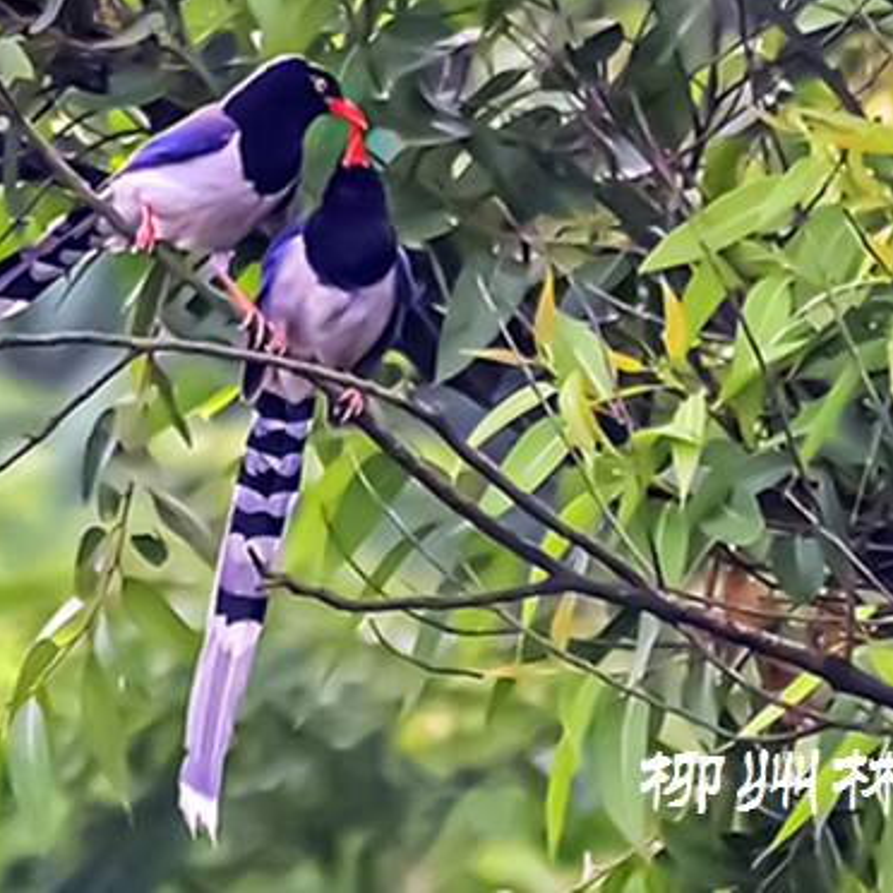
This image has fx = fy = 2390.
size check: the perched bird seen at [322, 327] or the green leaf seen at [742, 214], which wins?
Probably the perched bird.
Is the green leaf seen at [742, 214]'s width under 0.063 feet? Yes or no?
no
How much distance separates the camera from the green leaf seen at [742, 214] in feet? Round it.
I'd estimate 6 feet.
